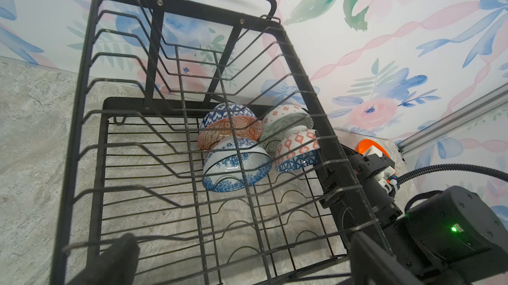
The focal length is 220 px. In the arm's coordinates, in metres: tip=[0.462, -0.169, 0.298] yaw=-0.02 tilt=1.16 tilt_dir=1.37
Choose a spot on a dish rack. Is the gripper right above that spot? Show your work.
Dish rack: at (226, 246)
Spot straight below the gripper: (163, 284)
Error right in the image ~ 0.082 m
Error up in the image ~ 0.044 m
Image right, in the arm's axes = (cos(yaw), sin(yaw)) = (cos(-0.02), sin(-0.02)) = (1.000, -0.020)
Image up, in the arm's axes = (-sin(yaw), cos(yaw)) = (0.020, 1.000)
Move = error right * image right + error up * image up = 0.082 * (1.000, -0.020) + 0.044 * (0.020, 1.000) = (0.083, 0.042) m
New position = tip + move = (0.462, -0.169) + (0.083, 0.042) = (0.545, -0.127) m
Distance to move = sqrt(0.083**2 + 0.042**2) = 0.093 m
Lined up (within 0.02 m)? 0.093 >= 0.02, so no
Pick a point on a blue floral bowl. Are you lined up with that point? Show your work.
Blue floral bowl: at (222, 179)
Spot straight below the gripper: (163, 284)
Error right in the image ~ 0.060 m
Error up in the image ~ 0.130 m
Image right, in the arm's axes = (cos(yaw), sin(yaw)) = (cos(-0.02), sin(-0.02)) = (1.000, -0.020)
Image up, in the arm's axes = (-sin(yaw), cos(yaw)) = (0.020, 1.000)
Move = error right * image right + error up * image up = 0.060 * (1.000, -0.020) + 0.130 * (0.020, 1.000) = (0.063, 0.129) m
New position = tip + move = (0.462, -0.169) + (0.063, 0.129) = (0.525, -0.040) m
Distance to move = sqrt(0.063**2 + 0.129**2) = 0.144 m
Lined up (within 0.02 m)? 0.144 >= 0.02, so no
